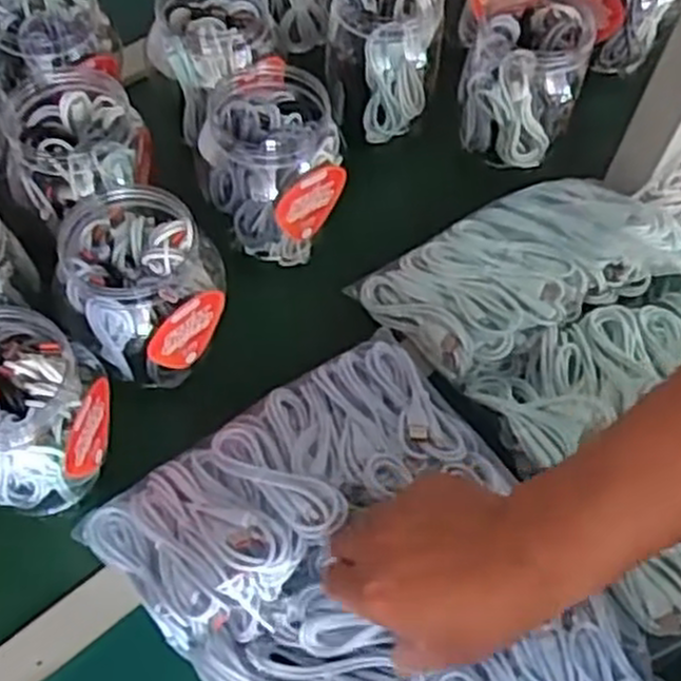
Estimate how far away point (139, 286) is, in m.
0.567
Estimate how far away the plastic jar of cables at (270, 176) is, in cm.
69.2
